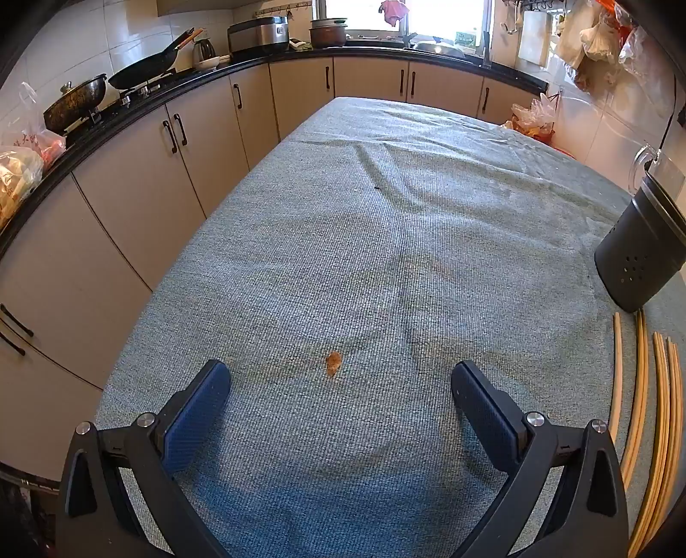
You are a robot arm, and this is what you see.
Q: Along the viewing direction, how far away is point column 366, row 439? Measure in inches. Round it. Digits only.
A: 4
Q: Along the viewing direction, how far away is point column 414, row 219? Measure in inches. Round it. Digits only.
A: 7
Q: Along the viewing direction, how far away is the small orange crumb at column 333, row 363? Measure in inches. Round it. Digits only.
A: 4
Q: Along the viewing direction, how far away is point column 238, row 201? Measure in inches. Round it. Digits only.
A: 7
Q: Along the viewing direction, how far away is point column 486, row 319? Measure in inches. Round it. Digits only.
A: 5
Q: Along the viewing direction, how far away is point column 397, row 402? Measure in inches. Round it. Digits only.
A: 4
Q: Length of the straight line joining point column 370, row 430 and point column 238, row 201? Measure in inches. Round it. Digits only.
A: 7
